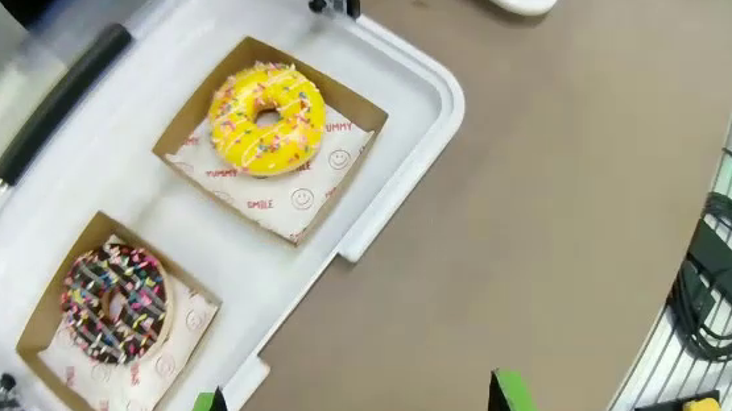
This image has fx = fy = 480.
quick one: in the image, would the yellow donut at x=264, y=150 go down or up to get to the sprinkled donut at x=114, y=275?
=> down
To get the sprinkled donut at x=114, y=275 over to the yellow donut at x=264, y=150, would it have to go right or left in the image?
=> right
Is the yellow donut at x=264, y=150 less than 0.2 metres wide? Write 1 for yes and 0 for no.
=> 1
